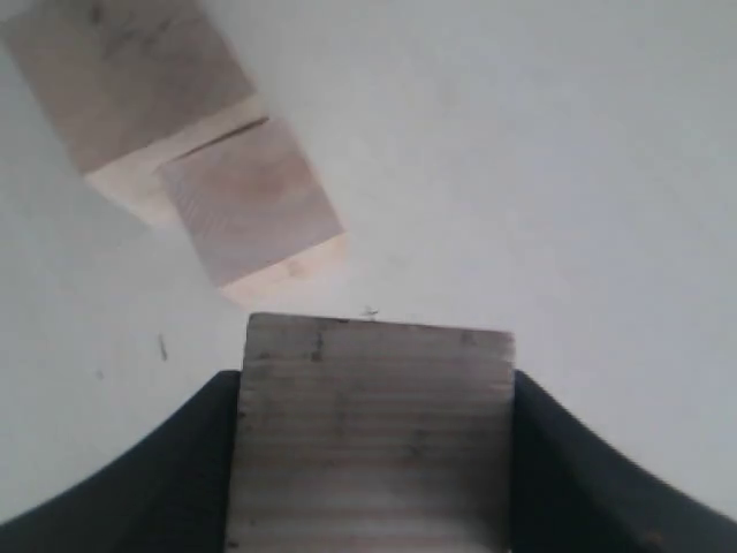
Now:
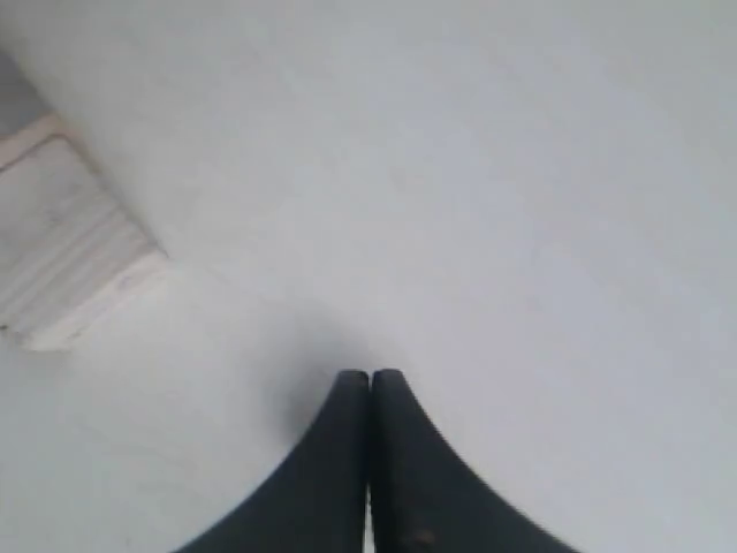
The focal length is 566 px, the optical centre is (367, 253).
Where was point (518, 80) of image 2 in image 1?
[692, 198]
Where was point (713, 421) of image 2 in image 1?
out of view
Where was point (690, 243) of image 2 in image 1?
out of view
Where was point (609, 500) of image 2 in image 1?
out of view
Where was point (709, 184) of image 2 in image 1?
out of view
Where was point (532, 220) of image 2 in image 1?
[687, 324]
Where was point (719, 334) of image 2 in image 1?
out of view
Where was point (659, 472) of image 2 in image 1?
out of view
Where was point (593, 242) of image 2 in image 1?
out of view
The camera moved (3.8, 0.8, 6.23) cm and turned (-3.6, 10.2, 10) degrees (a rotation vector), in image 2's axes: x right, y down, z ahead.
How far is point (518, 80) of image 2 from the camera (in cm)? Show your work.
In image 1: (692, 198)
Lens distortion: small
Without the rotation = (692, 198) rotated by (3.6, -10.2, -10) degrees = (556, 124)
Parallax in y = 124 - 80 = 44 px
Pixels from centre = 124 - 253 = -129 px
Depth = (focal length · move down - pixels from centre · move ahead) / parallax = (566 · 0.8 - (-129) · 6.23) / 44 = (452.8 - (-803.67)) / 44 = 1256.47 / 44 = 28.6 cm
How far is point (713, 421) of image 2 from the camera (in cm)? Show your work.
In image 1: out of view, so can't triangulate
Estimated depth ≈ 27.8 cm
